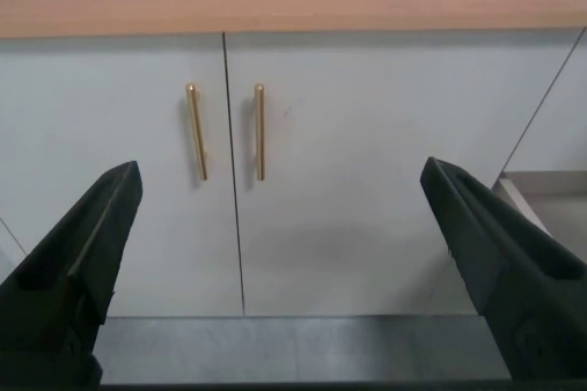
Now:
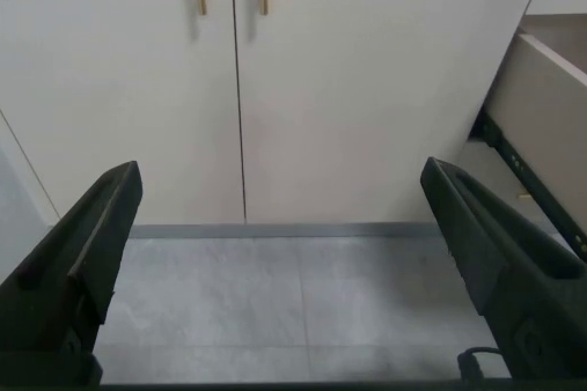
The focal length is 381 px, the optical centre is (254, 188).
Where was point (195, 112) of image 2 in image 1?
[196, 241]
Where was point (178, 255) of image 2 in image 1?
[181, 337]
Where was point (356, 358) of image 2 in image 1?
out of view
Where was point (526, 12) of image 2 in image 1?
[507, 164]
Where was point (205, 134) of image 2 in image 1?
[205, 256]
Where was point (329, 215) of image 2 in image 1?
[323, 309]
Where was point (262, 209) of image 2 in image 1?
[260, 306]
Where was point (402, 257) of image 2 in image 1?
[393, 339]
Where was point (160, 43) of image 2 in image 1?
[163, 195]
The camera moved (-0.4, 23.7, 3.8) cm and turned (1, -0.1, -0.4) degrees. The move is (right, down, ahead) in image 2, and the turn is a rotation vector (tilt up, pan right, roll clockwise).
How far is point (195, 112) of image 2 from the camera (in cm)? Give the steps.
Match in image 1: (196, 241)
Lens distortion: small
Without the rotation = (196, 241) rotated by (-1, 0.1, 0.4) degrees = (196, 247)
Disparity in y = 247 - 112 = 135 px
Pixels from centre = 247 - 188 = 59 px
Depth = (focal length * move down - pixels from centre * move ahead) / disparity = (381 * 23.7 - 59 * 3.8) / 135 = (9029.7 - 224.2) / 135 = 8805.5 / 135 = 65.2 cm
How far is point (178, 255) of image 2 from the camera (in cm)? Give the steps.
Match in image 1: (181, 337)
Lens distortion: small
Without the rotation = (181, 337) rotated by (-1, 0.1, 0.4) degrees = (180, 344)
Disparity in y = 344 - 255 = 89 px
Pixels from centre = 344 - 188 = 156 px
Depth = (focal length * move down - pixels from centre * move ahead) / disparity = (381 * 23.7 - 156 * 3.8) / 89 = (9029.7 - 592.8) / 89 = 8436.9 / 89 = 94.8 cm
